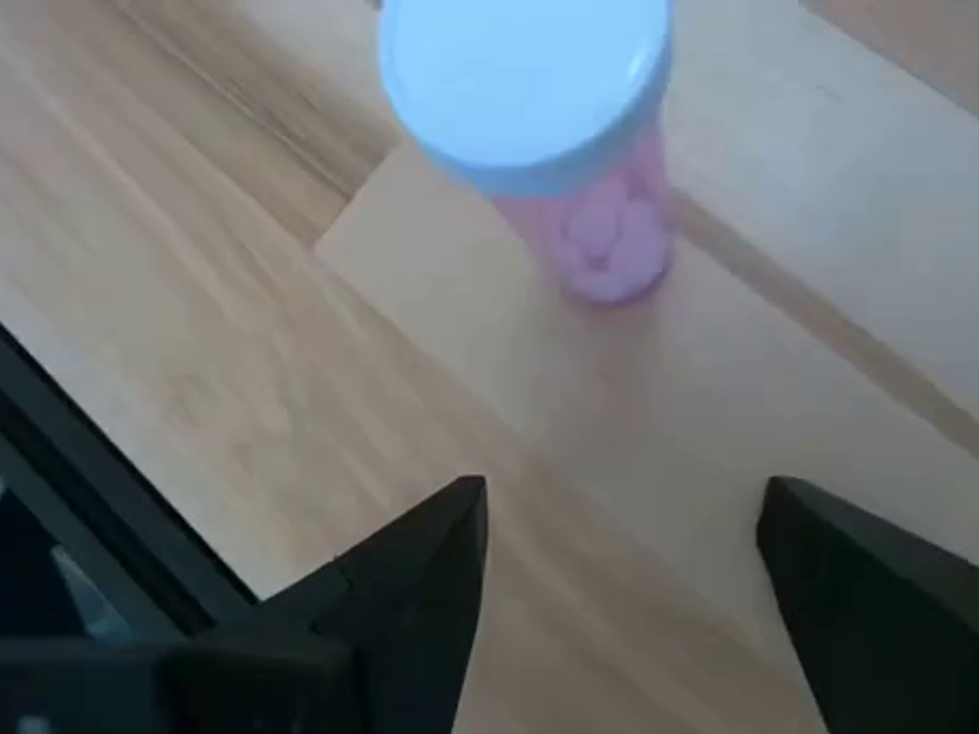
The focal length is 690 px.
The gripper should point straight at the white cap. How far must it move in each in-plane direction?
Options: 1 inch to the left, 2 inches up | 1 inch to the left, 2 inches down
1 inch to the left, 2 inches up

